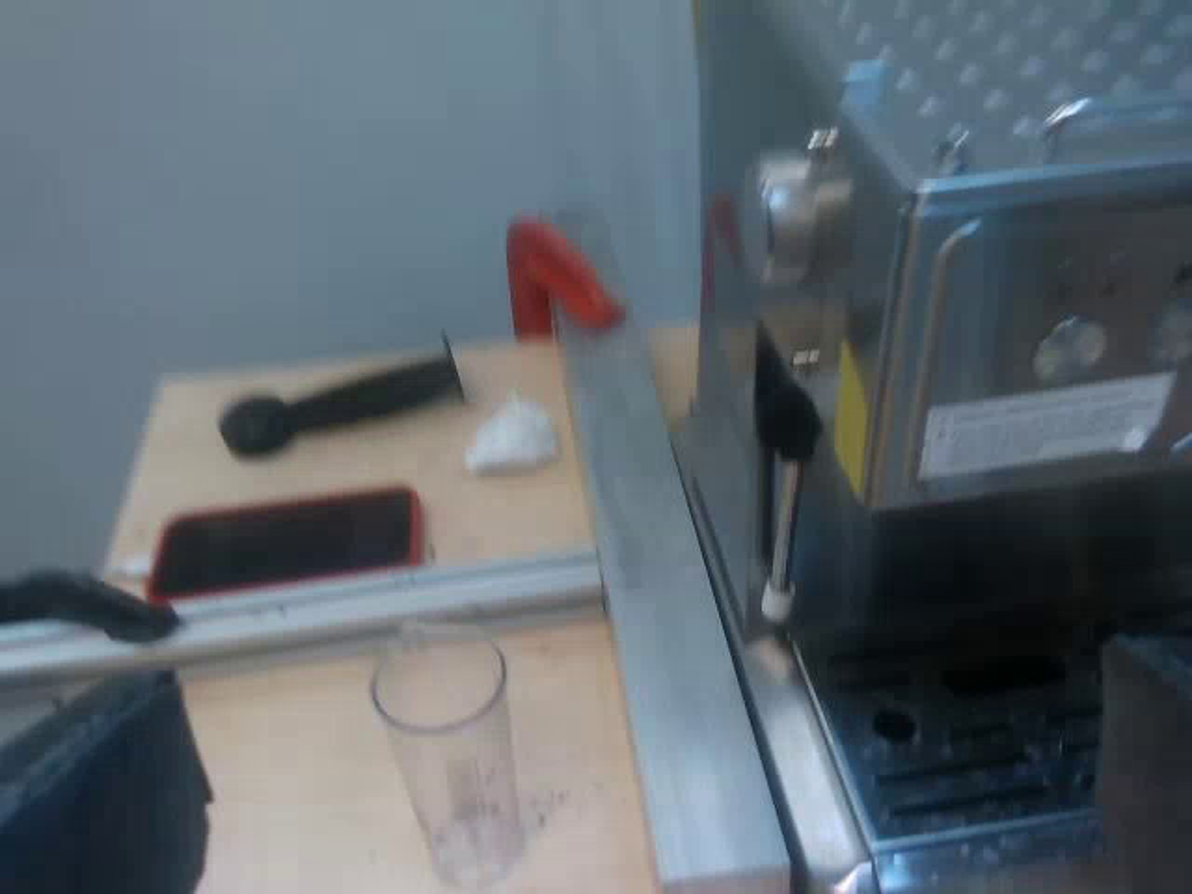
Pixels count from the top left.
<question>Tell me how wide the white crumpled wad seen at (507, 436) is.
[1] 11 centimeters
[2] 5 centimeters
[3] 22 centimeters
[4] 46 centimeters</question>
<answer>[2]</answer>
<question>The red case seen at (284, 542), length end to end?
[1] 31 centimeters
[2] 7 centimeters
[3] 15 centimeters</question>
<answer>[3]</answer>
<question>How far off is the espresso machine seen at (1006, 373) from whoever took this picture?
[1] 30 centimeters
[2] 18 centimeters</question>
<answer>[1]</answer>
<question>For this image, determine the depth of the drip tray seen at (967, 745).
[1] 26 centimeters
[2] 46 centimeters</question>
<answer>[2]</answer>
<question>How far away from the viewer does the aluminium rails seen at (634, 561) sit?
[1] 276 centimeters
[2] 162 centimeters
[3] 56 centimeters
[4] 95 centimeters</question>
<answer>[3]</answer>
